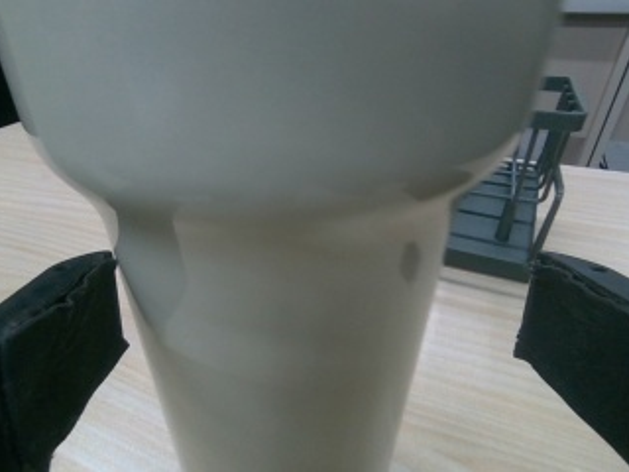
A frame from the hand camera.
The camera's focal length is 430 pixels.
Question: how far away is the spot at 590,398 from the camera in this shot
A rough figure will do.
Answer: About 0.08 m from the camera.

Question: how far away is the spot at 543,427 from the camera in this shot
A rough figure will do.
Answer: About 0.19 m from the camera.

Question: how far away is the spot at 551,335 from the camera in this shot
A rough figure will do.
Answer: About 0.08 m from the camera.

Question: how far away is the spot at 521,398 from the camera in this shot
A rough figure will do.
Answer: About 0.21 m from the camera.

